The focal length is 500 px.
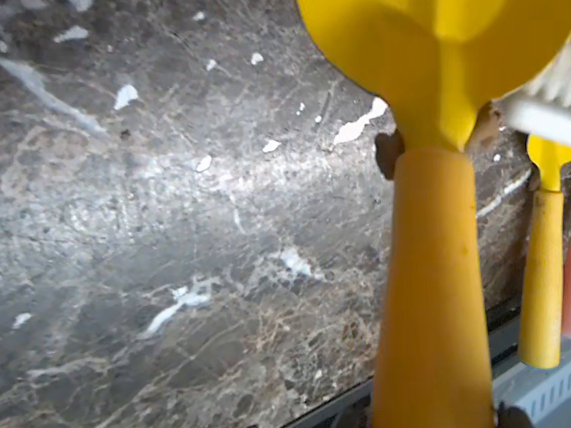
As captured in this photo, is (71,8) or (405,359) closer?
(405,359)

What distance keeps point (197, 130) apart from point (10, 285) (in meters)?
0.073

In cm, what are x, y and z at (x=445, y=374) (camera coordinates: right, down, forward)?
(2.7, 2.5, 8.3)

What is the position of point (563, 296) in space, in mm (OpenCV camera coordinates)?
(177, 52, 300)

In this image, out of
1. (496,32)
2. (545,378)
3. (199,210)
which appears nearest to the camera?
(496,32)

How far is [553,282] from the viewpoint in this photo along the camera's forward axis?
11.17 inches

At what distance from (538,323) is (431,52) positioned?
23.9cm

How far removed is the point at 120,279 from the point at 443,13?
0.151 m

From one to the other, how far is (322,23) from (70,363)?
158 mm

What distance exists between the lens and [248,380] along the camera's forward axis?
0.251 meters

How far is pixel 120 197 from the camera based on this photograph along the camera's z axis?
197 millimetres

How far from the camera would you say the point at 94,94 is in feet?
0.592

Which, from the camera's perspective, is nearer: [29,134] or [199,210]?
[29,134]

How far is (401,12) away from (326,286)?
0.523 feet

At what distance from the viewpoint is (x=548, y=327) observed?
0.942 ft

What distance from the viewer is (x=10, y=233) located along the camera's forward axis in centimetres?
18.9

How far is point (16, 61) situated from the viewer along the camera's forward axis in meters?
0.170

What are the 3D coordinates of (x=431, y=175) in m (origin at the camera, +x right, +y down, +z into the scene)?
(0.029, -0.007, 0.096)

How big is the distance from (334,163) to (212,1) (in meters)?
0.080

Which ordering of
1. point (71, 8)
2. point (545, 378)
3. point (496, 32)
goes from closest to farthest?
1. point (496, 32)
2. point (71, 8)
3. point (545, 378)

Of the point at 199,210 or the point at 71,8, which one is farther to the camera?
the point at 199,210

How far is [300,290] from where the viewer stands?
24.4 centimetres

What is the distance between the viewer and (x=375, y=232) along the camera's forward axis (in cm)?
25.0
